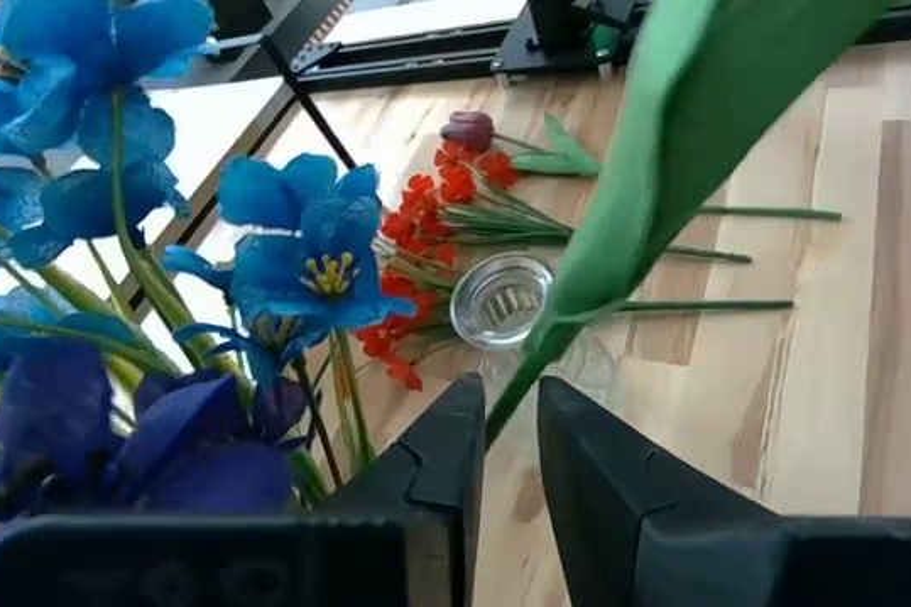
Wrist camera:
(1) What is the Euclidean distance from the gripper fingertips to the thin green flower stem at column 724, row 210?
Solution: About 329 millimeters.
